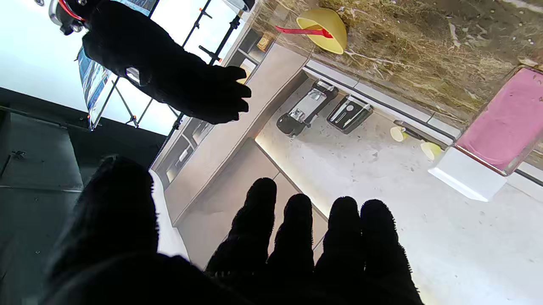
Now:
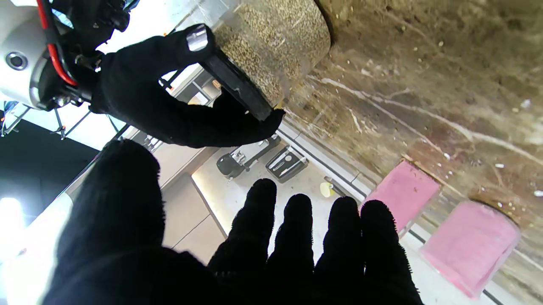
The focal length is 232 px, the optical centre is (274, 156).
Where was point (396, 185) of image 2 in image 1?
[514, 98]
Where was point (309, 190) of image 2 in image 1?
[378, 137]
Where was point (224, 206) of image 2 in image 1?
[292, 163]
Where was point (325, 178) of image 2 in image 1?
[395, 122]
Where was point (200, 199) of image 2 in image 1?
[265, 160]
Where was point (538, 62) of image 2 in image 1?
out of view
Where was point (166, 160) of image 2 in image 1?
[227, 130]
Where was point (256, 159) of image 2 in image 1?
[315, 114]
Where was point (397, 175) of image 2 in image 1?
[515, 86]
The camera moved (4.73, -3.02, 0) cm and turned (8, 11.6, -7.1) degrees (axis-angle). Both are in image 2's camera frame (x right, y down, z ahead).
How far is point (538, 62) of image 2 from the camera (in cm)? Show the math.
Match in image 1: out of view, so can't triangulate
Estimated depth ≈ 10.0 cm
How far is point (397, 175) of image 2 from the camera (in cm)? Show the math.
Match in image 1: (515, 86)
Lens distortion: too large to triangulate
Estimated depth ≈ 27.7 cm
